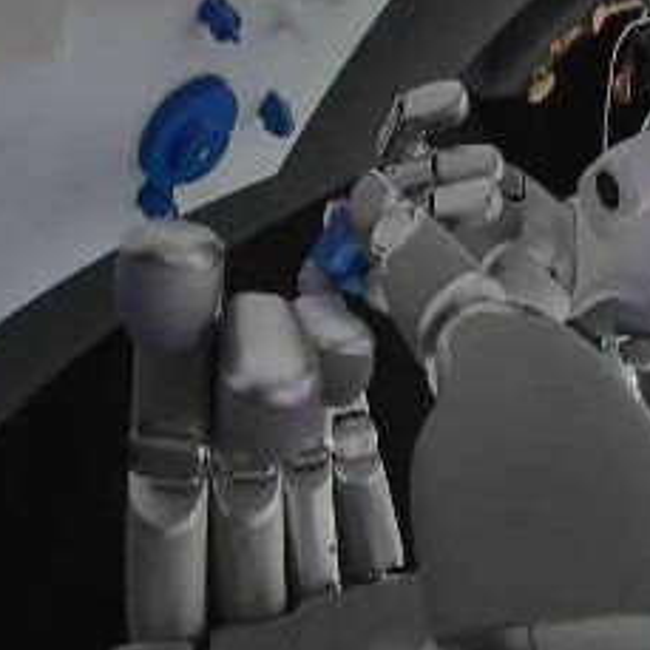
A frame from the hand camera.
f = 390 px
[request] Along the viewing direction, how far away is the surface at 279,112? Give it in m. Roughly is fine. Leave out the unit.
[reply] 0.25
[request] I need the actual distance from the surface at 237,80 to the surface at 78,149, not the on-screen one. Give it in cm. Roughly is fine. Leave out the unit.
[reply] 10
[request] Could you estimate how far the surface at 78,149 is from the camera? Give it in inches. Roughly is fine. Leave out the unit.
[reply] 6
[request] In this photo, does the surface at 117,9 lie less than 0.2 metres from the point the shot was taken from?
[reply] Yes
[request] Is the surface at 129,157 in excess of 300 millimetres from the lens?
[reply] No
